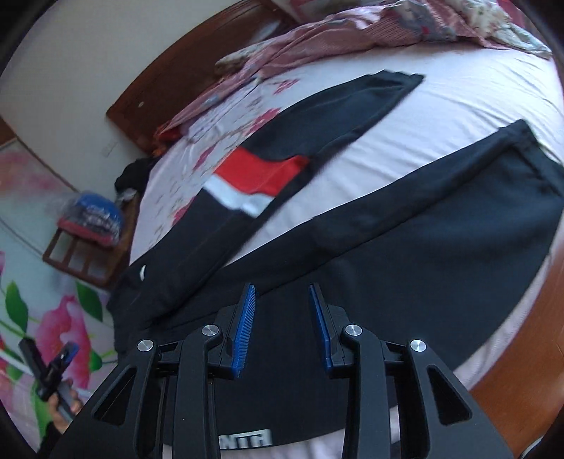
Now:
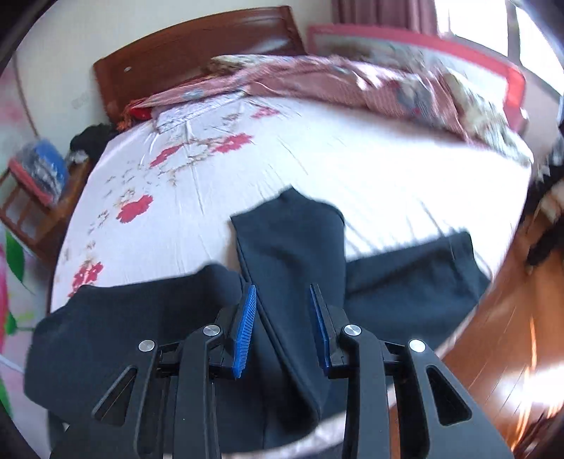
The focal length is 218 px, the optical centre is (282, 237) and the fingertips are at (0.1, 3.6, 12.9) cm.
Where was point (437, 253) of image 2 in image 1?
[501, 146]
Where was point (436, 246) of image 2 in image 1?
[496, 139]
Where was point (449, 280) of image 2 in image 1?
[527, 175]
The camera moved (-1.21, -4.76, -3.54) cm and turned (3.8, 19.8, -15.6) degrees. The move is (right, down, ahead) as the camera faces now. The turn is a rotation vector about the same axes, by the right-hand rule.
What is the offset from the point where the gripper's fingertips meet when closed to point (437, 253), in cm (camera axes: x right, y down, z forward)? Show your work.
In image 1: (501, 146)
Lens distortion: too large to triangulate
Depth by eye ~ 24.5 cm
Right of the camera ~ 21.5 cm
Down from the camera ~ 2.3 cm
From the fingertips = (right, down, depth) - fingertips = (21.5, 2.3, 24.5) - (0.1, 3.6, 12.9) = (21.4, -1.3, 11.6) cm
Between the fingers? no
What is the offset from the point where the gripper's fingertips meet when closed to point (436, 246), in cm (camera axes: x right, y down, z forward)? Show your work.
In image 1: (496, 139)
Lens distortion: too large to triangulate
Depth by eye ~ 25.2 cm
Right of the camera ~ 21.7 cm
Down from the camera ~ 1.4 cm
From the fingertips = (right, down, depth) - fingertips = (21.7, 1.4, 25.2) - (0.1, 3.6, 12.9) = (21.6, -2.2, 12.3) cm
Between the fingers? no
